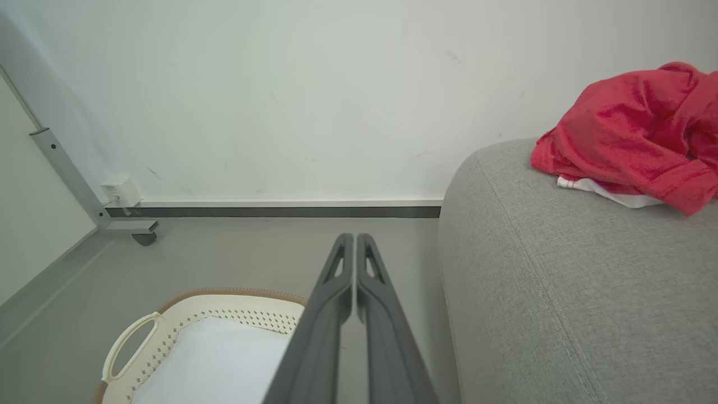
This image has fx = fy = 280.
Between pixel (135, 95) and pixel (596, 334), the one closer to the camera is pixel (596, 334).
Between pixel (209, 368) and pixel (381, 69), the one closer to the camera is pixel (209, 368).
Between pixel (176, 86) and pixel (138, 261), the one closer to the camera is pixel (176, 86).
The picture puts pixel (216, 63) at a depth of 65 centimeters.
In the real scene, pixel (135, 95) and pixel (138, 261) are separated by 47 centimeters, point to point.
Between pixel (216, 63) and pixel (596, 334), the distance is 83 centimeters.
